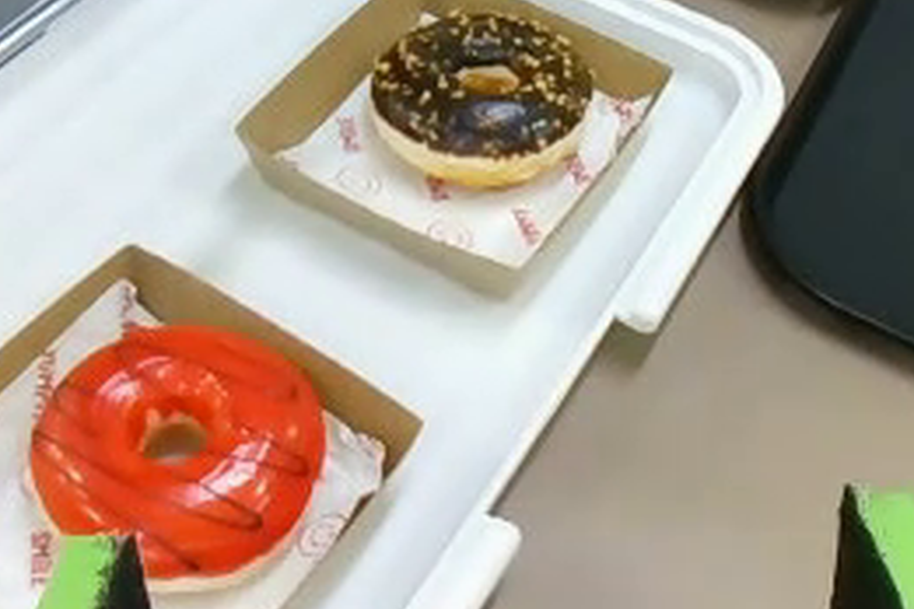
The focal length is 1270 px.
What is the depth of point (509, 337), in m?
0.47
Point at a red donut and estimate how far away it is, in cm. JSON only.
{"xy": [218, 509], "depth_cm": 37.5}
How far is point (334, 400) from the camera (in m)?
0.43
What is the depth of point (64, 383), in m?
0.40
